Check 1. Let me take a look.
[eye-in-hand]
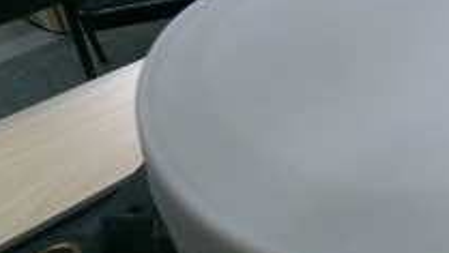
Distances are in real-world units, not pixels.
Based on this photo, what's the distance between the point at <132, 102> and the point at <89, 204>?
Around 10.9 centimetres
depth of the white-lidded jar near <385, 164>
Around 5.5 centimetres
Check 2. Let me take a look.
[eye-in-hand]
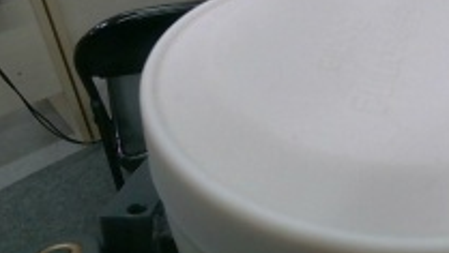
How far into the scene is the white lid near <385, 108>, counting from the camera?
Around 6.0 centimetres
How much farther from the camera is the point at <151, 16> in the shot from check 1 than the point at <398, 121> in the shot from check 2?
87.6 centimetres
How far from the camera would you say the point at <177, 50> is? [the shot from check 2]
Around 7.2 centimetres
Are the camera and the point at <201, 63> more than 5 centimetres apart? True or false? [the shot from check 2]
True
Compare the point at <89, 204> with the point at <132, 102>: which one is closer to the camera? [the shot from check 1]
The point at <89, 204>
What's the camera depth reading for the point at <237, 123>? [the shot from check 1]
Around 6.1 centimetres
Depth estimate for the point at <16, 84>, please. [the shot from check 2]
Around 140.9 centimetres
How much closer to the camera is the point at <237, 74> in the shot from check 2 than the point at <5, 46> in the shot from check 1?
149.2 centimetres
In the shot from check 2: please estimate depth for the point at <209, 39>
Around 7.4 centimetres
